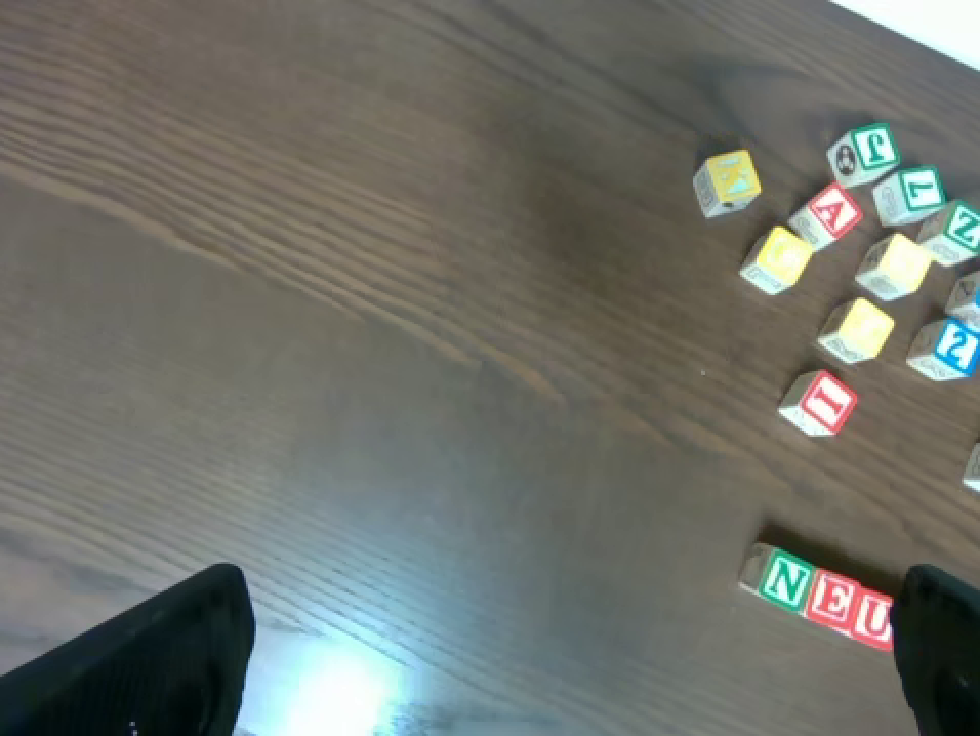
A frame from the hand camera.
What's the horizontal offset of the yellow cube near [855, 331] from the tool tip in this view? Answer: 18.5 cm to the right
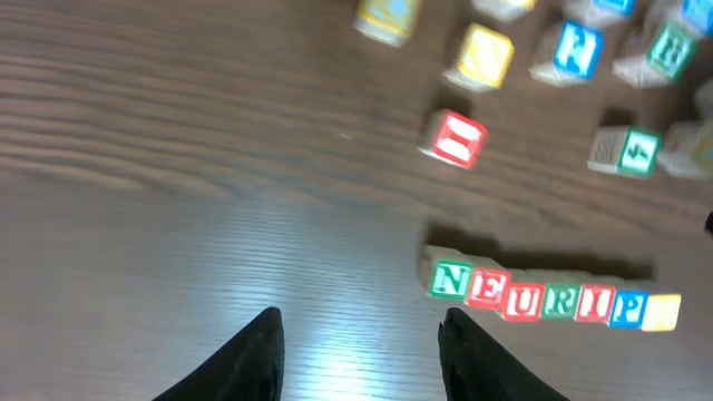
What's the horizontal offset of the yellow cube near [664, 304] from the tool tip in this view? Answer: 24.6 cm to the right
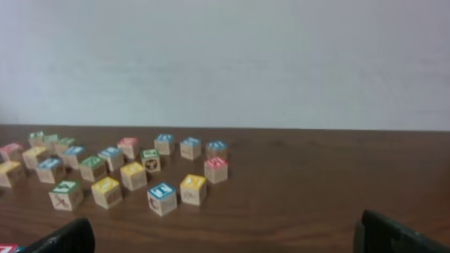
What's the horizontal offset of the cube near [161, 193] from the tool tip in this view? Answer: 8.3 cm to the left
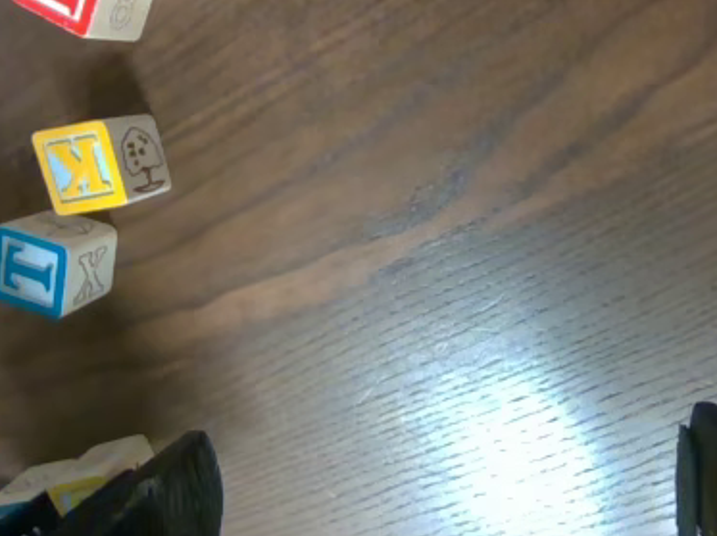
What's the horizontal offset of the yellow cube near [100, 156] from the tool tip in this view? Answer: 11.6 cm to the left
